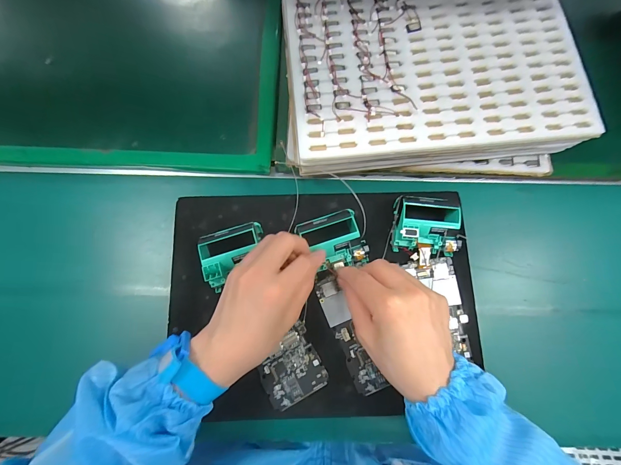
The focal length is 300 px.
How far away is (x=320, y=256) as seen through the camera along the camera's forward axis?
29.6 cm

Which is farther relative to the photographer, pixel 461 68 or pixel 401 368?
pixel 461 68

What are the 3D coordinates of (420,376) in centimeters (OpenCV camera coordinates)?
(8.8, 11.6, 24.0)

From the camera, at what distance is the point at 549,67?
33.1cm

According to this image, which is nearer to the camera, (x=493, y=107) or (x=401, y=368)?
(x=401, y=368)

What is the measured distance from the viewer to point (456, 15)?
0.344 meters

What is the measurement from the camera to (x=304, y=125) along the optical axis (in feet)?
1.027

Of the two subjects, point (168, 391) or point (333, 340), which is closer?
point (168, 391)

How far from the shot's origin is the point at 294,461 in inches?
12.94

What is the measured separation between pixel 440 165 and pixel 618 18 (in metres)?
0.379

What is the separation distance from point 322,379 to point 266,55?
15.83 inches

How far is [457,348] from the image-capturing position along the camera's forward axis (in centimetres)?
33.1

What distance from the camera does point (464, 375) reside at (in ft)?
0.794

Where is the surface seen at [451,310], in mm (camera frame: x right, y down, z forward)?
(159, 88, 340)

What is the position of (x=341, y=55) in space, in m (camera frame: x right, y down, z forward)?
(0.035, -0.197, 0.332)

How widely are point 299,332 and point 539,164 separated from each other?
0.348 m

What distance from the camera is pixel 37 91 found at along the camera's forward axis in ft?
1.176

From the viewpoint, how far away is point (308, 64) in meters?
0.329

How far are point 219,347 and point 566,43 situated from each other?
19.07 inches

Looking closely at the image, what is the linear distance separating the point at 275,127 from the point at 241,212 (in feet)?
0.386
